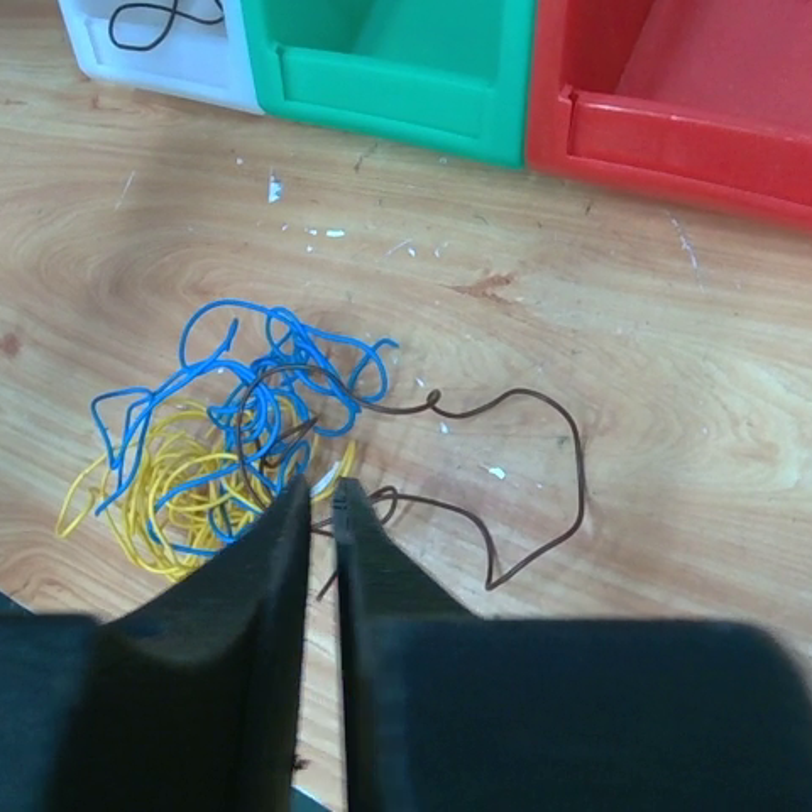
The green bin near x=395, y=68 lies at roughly 26.2 centimetres from the camera.
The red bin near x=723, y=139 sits 15.9 centimetres from the gripper's fingertips.
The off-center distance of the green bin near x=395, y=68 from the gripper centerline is 2.0 centimetres right.
